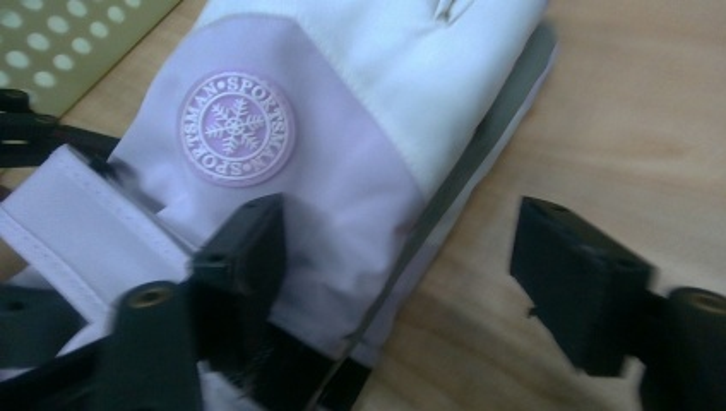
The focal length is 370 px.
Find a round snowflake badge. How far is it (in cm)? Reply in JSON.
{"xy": [237, 129], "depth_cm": 10.4}
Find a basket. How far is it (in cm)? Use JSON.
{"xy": [59, 43], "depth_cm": 22.3}
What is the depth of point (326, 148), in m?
0.107
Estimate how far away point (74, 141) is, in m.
0.147
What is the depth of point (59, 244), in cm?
10.5
